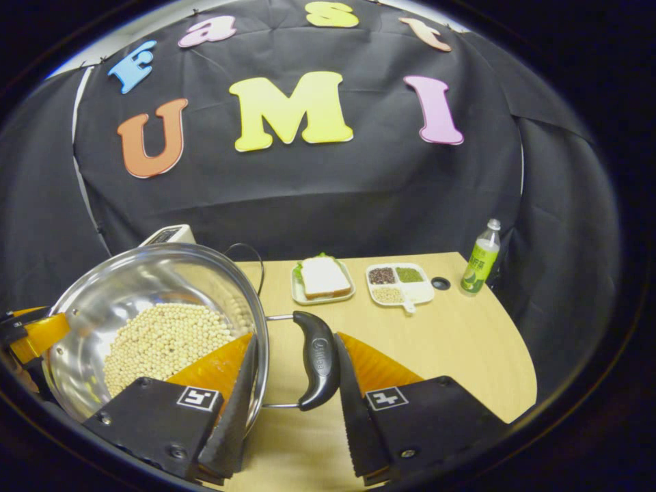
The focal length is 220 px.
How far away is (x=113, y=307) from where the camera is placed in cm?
16.6

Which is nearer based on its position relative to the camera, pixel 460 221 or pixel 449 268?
pixel 449 268

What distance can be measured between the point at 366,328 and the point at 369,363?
0.351 m

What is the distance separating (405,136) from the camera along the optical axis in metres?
0.590

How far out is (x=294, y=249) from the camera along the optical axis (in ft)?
2.506

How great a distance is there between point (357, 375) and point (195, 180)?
29.48 inches

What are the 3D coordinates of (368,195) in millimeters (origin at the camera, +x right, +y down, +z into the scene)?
(135, -185, 687)

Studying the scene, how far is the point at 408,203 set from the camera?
70.5 cm

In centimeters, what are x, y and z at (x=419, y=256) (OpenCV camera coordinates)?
(28.9, 3.5, 64.6)

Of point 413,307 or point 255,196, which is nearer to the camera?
point 413,307

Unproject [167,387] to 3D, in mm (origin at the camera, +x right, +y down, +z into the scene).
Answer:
(-60, 64, 51)

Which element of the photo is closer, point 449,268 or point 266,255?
point 449,268

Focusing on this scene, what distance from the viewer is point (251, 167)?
62.0cm

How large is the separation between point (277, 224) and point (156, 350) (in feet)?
1.966

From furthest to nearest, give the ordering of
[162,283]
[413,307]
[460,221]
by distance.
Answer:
[460,221] → [413,307] → [162,283]

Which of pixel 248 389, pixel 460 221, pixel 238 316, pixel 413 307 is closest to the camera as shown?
pixel 248 389

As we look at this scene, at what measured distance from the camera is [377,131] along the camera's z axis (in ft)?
1.934

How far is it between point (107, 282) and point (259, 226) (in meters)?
0.560

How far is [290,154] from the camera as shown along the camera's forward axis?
0.619 metres

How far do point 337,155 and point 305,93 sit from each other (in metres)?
0.259

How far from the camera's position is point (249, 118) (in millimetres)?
541

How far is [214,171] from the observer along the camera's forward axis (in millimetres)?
602

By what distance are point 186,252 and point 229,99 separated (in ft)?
2.046
